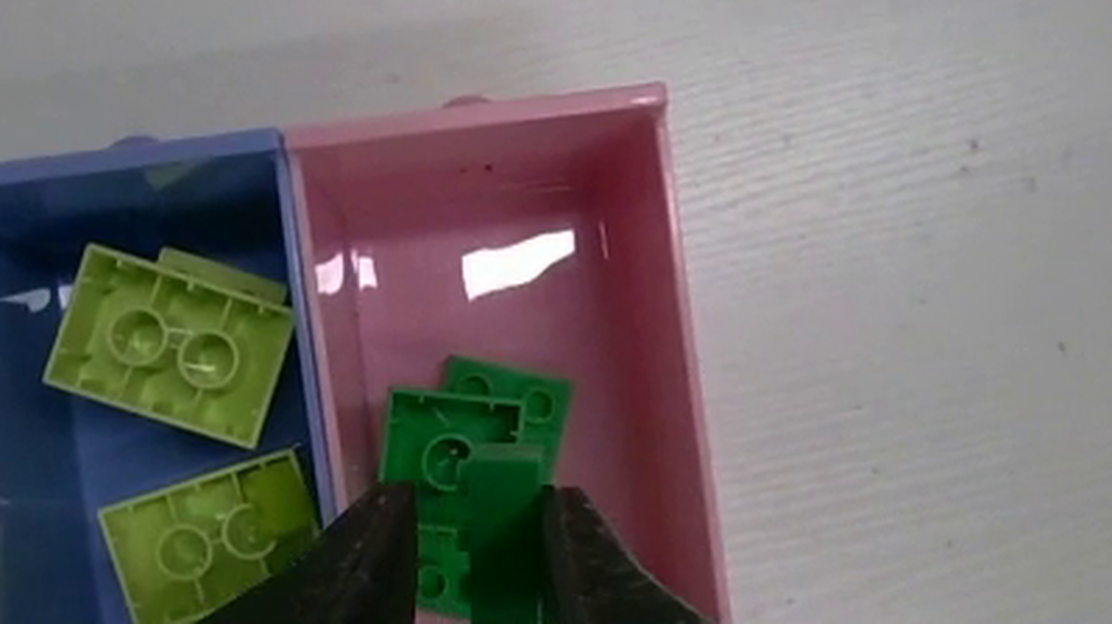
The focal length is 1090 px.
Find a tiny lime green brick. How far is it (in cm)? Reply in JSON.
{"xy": [160, 344], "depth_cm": 24.0}
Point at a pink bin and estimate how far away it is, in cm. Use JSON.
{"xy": [494, 232], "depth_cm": 28.1}
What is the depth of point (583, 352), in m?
0.28
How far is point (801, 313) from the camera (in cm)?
28.8
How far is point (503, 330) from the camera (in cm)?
28.1
